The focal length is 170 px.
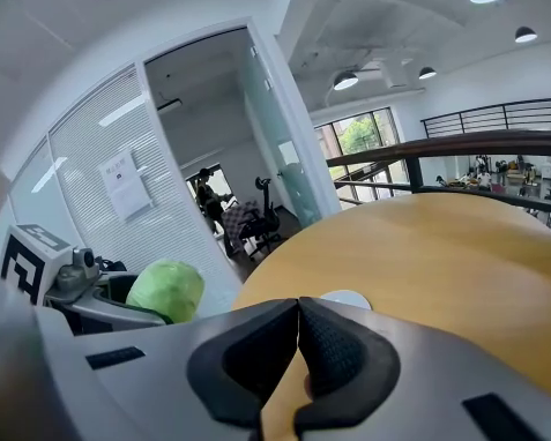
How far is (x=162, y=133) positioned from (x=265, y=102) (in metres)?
0.930

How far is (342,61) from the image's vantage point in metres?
3.117

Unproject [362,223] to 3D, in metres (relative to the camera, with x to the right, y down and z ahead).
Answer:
(0.351, 0.014, 0.653)

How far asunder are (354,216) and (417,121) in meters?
6.665

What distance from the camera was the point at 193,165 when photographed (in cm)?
384.6

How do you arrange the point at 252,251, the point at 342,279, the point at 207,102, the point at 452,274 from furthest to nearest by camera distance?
the point at 207,102 > the point at 252,251 > the point at 342,279 > the point at 452,274

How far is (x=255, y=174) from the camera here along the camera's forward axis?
4.185 metres

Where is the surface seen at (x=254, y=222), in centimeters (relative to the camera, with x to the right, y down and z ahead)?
(-30.7, 2.6, 258.0)

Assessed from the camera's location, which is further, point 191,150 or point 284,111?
point 191,150

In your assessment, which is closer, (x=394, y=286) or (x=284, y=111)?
(x=394, y=286)

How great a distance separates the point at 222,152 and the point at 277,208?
1.924m

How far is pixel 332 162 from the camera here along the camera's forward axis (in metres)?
1.396

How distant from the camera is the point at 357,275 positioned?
0.423 m

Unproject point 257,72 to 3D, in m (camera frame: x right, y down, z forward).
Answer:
(-0.207, -1.315, 1.270)

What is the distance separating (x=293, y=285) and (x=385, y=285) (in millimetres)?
265

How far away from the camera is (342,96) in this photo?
3.833 meters

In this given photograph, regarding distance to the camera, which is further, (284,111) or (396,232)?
(284,111)

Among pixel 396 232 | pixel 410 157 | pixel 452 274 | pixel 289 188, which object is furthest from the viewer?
pixel 289 188

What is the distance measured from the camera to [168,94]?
105.68 inches

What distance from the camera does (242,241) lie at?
2922mm

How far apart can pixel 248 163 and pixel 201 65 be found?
7.538 ft

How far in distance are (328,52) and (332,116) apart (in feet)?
5.426

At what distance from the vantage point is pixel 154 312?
0.131 m
